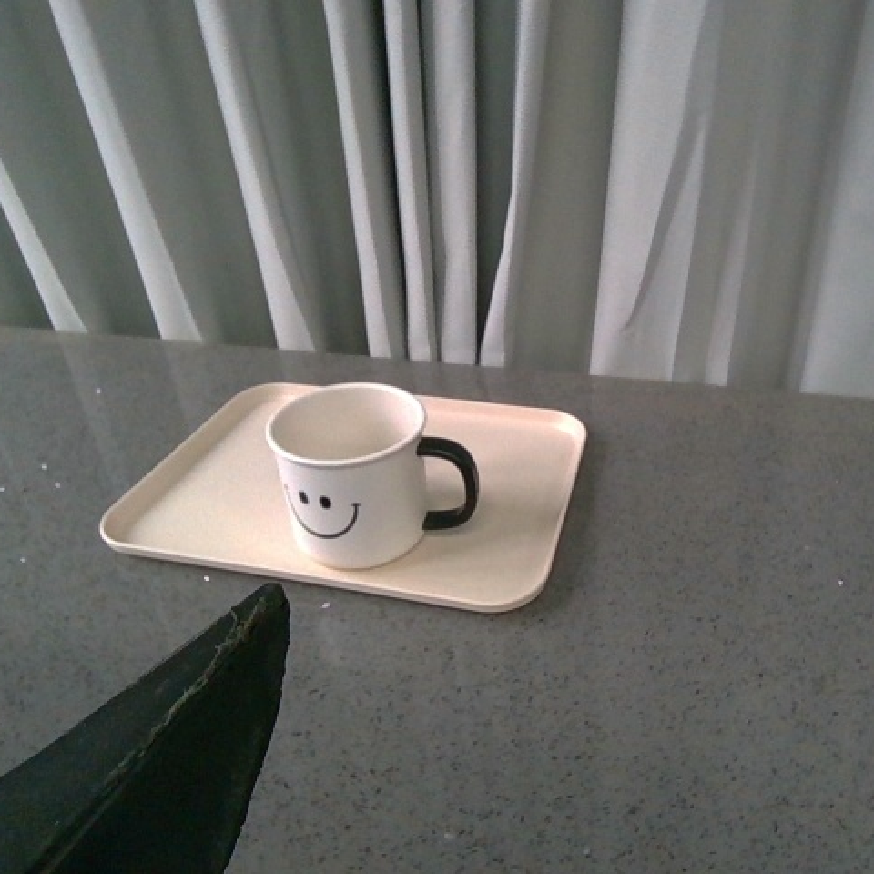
Q1. Should the end effector go left or right so it's aligned with the mug?
A1. left

Q2. How far in front of the end effector tip, along its axis, is the mug in centimetres?
A2. 27

